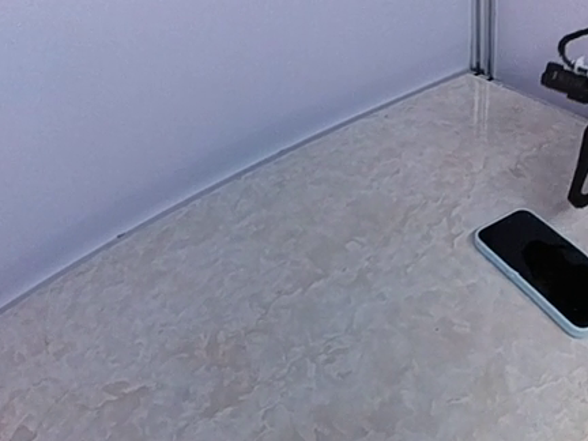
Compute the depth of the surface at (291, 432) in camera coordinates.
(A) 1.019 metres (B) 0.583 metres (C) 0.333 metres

C

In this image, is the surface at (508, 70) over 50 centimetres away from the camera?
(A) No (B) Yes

B

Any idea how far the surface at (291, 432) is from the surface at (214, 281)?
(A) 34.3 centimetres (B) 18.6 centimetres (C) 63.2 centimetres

B

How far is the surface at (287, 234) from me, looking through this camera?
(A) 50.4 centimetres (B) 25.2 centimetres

A

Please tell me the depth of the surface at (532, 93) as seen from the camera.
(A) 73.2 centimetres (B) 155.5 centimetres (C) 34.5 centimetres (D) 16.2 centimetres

A

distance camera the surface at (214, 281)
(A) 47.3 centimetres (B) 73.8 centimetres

A

